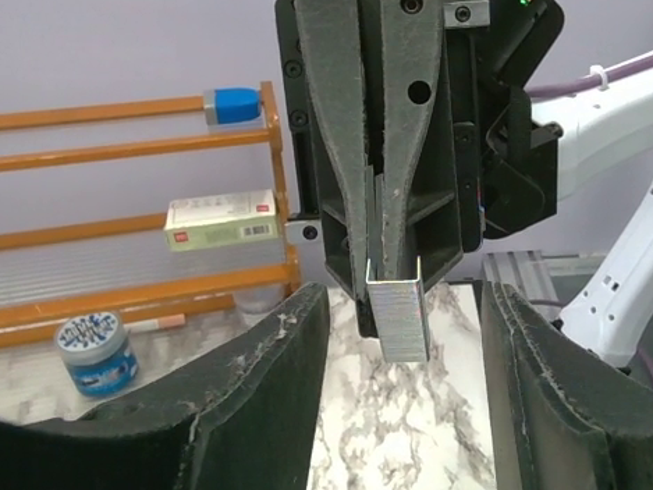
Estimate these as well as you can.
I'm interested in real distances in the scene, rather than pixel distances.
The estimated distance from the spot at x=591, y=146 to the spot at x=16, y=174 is 63 cm.
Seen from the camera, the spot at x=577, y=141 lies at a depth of 34 cm.
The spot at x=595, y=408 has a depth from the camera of 7 cm.
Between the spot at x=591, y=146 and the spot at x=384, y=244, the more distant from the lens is the spot at x=591, y=146.
